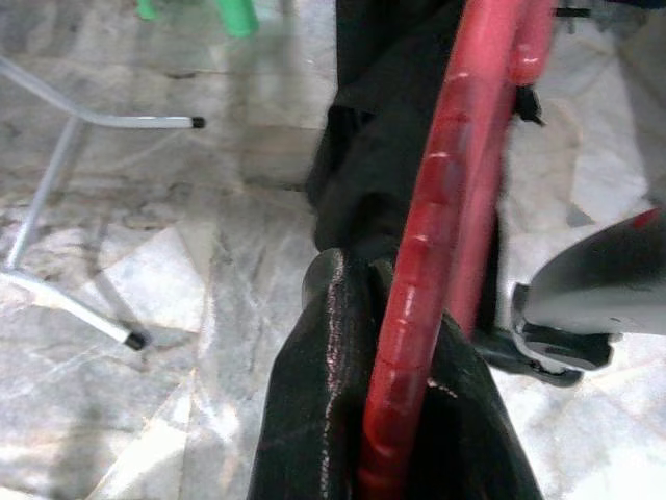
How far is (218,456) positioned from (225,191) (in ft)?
1.724

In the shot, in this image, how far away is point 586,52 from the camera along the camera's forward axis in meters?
1.052

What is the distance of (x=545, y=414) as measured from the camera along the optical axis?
769 millimetres

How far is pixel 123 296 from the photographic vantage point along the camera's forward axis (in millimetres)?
847

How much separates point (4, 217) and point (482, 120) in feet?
3.696

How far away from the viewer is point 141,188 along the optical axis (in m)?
0.929

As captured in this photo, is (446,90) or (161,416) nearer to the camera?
(446,90)

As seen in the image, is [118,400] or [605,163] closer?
[118,400]

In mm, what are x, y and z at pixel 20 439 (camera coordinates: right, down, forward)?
(-576, 345, 769)

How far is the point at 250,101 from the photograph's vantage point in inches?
39.35

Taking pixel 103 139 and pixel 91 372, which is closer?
pixel 91 372

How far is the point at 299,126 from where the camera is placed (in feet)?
3.168

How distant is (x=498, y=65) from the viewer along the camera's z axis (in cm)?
6.5

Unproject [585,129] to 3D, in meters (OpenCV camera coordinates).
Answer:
(0.581, -0.280, 0.963)

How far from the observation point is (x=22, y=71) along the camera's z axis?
29.42 inches

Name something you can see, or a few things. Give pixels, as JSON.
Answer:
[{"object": "hanger", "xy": [436, 280]}]

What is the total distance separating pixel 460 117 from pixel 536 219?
92.3cm

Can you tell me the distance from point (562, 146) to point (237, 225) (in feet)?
2.461
